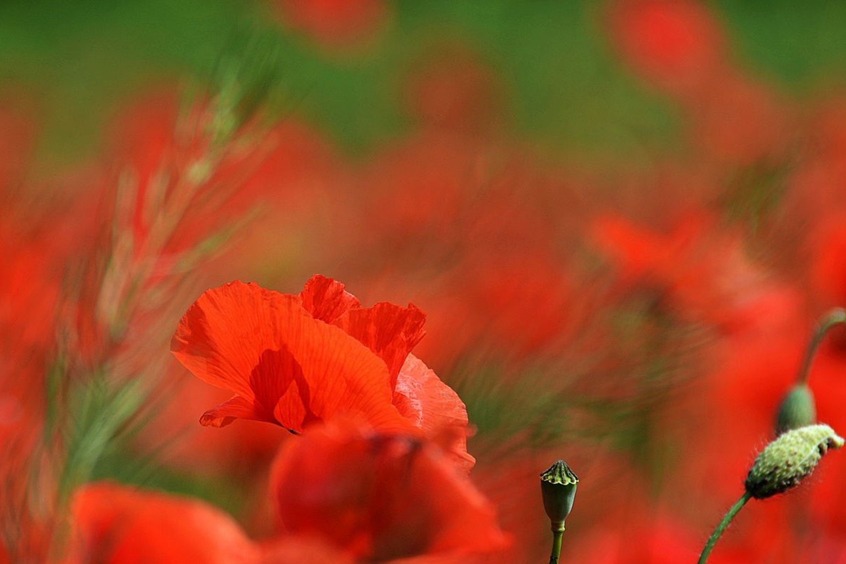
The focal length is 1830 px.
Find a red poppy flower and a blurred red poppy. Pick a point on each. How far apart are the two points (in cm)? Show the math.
Red poppy flower: pixel (317, 360), depth ≈ 40.0 cm
Blurred red poppy: pixel (380, 495), depth ≈ 37.0 cm
Offset across the image ≈ 2.9 cm
Depth offset = 40.0 - 37.0 = 3.0 cm
Distance = √(offset across the image² + depth offset²) = √(2.9² + 3.0²) = 4.2 cm
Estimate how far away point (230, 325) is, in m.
0.405
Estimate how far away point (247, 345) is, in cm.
40.7
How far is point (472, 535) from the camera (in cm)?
36.2
